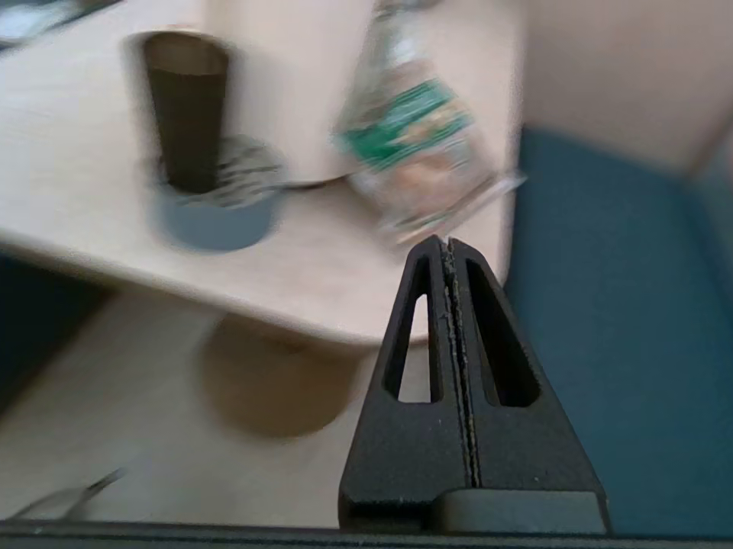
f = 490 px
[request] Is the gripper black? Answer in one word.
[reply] Yes
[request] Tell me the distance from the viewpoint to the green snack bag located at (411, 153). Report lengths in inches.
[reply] roughly 19.3 in
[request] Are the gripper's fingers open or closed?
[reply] The gripper's fingers are closed.
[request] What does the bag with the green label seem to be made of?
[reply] It seems to be made of clear plastic.
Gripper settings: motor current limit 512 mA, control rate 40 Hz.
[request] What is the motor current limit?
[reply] The motor current limit is 512 mA.
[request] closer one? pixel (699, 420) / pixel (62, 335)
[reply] pixel (699, 420)
